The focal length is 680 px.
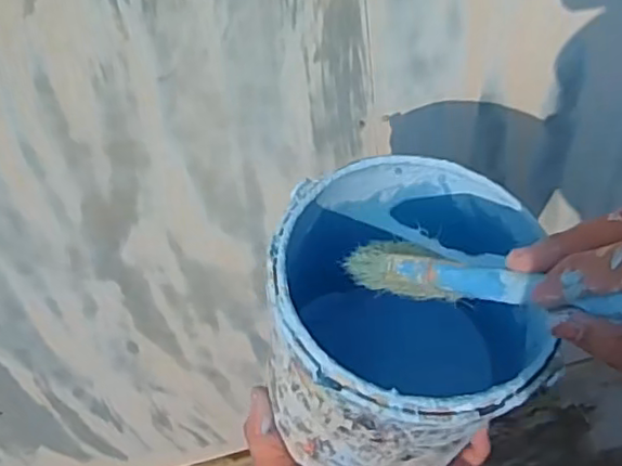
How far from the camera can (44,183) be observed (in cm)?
53.6

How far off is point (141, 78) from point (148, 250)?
0.176m

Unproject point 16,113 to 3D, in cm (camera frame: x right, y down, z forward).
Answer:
(-20.5, -8.3, 48.9)

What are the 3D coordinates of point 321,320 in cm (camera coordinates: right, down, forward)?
(0.7, 6.0, 46.9)

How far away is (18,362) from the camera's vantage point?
0.685 meters

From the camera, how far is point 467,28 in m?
0.516

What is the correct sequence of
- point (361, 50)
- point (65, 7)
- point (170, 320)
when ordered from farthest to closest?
point (170, 320)
point (361, 50)
point (65, 7)

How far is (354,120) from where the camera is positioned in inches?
21.94

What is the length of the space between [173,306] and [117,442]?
0.832 ft

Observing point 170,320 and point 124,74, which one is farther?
point 170,320

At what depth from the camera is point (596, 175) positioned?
26.22 inches

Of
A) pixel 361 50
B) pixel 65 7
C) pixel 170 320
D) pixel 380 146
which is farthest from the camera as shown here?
pixel 170 320

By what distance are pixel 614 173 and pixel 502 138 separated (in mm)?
150

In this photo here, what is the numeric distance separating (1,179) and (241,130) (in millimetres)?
183

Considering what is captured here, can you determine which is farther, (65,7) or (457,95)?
(457,95)

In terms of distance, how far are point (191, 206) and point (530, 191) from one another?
1.059ft

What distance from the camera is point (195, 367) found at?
0.742m

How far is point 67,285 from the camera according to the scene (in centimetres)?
62.2

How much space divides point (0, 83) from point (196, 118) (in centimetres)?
13.3

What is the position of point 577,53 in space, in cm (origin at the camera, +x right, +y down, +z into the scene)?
(22.1, -14.9, 55.8)

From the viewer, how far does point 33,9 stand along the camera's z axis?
444mm

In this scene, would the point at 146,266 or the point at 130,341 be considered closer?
the point at 146,266

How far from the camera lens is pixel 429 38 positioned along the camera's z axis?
0.517 metres
